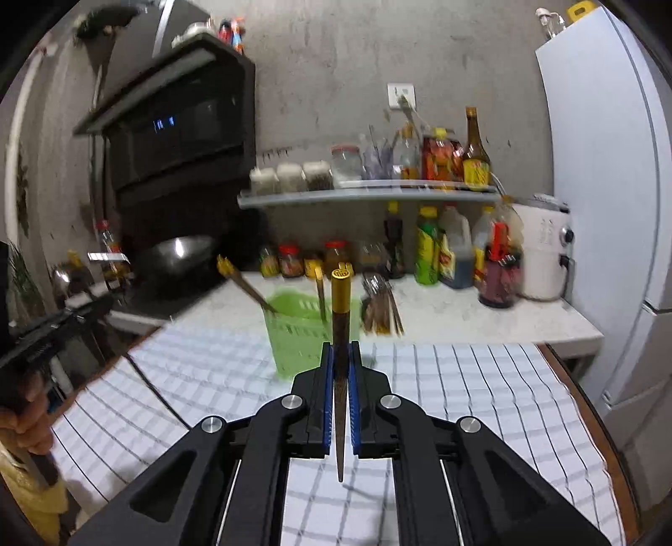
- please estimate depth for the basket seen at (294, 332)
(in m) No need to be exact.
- 0.36 meters
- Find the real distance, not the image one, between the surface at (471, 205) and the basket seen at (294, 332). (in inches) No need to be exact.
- 26 inches
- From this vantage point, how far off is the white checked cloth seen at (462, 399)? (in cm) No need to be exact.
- 33 centimeters
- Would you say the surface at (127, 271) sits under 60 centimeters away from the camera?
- no
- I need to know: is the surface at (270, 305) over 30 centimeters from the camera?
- yes
